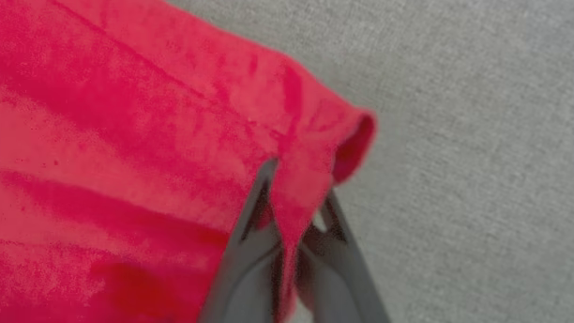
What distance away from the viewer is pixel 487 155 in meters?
0.18

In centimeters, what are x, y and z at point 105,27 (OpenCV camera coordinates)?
(-6.4, -4.7, 15.9)

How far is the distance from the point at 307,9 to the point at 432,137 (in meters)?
0.07

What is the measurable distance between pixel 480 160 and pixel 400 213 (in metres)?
0.04

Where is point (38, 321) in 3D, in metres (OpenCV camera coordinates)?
(-0.089, 0.058, 0.165)

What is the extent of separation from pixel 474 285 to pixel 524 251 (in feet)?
0.08

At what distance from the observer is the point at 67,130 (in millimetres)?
161

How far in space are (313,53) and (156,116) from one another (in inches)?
2.42

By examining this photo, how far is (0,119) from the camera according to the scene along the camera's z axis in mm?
159

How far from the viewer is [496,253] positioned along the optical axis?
180mm

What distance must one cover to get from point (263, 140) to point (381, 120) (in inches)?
1.79

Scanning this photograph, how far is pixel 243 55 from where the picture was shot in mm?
161

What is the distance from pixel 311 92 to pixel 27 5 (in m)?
0.10

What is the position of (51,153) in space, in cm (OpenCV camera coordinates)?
(-8.3, -0.3, 16.0)

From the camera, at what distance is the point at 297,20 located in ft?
0.55

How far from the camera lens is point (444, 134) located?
17.6 centimetres

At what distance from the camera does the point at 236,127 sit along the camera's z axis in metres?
0.16

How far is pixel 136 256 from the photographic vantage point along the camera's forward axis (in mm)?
163
